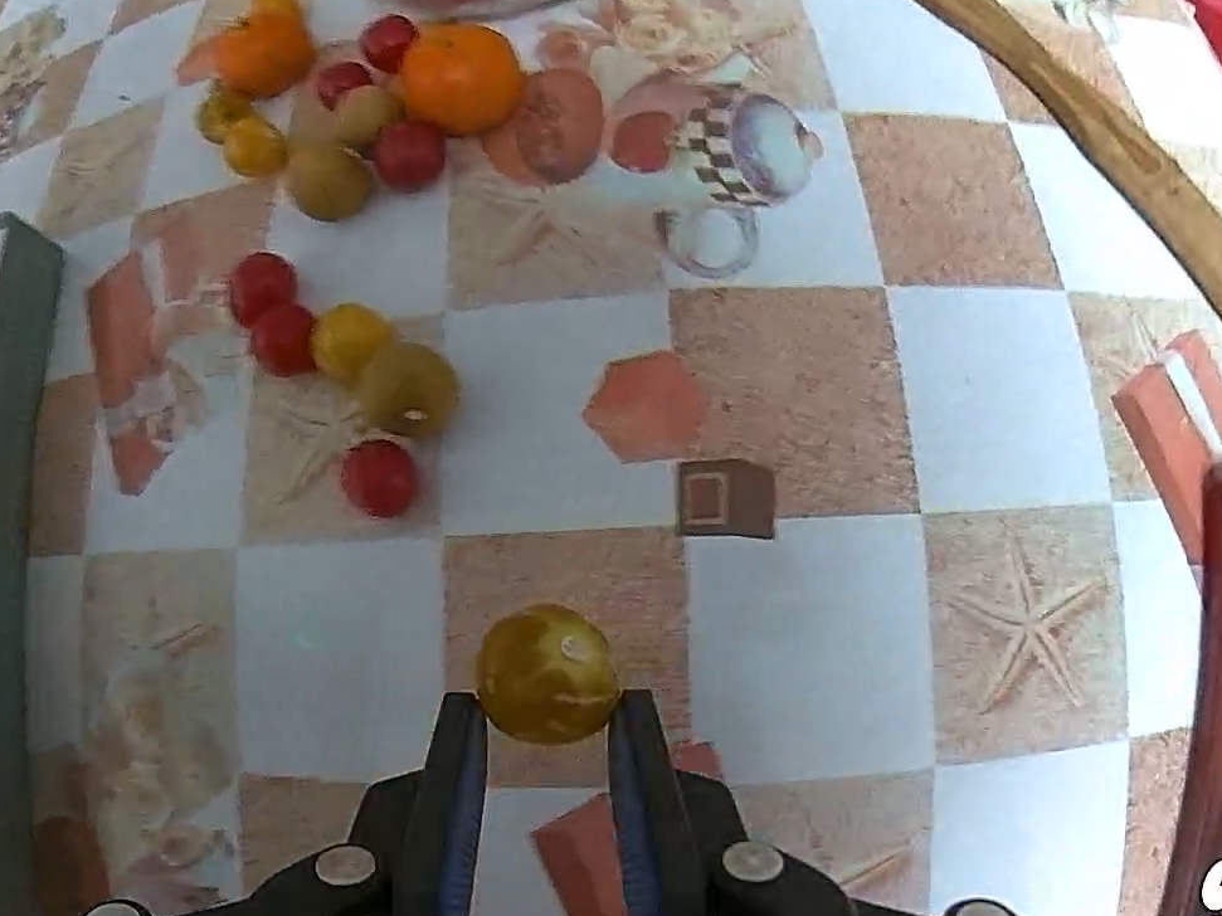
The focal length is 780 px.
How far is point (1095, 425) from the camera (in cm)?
18.1
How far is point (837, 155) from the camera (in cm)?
21.0
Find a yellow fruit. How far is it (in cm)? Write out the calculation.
Pixel: (544, 661)
Endpoints: (526, 610), (564, 743)
Span in pixels = sqrt((564 - 526)**2 + (743 - 610)**2) = 138 px
Real span ~ 2.2 cm
Depth = focal length * real span / span in pixels = 780 * 2.2 / 138 = 12.4 cm
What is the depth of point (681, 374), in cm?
20.4
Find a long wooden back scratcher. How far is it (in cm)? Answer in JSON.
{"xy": [1110, 137], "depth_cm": 18.4}
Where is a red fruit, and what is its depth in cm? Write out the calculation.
Pixel: (383, 478)
Endpoints: (340, 478), (418, 478)
Span in pixels = 418 - 340 = 78 px
Real span ~ 2.1 cm
Depth = focal length * real span / span in pixels = 780 * 2.1 / 78 = 21.0 cm
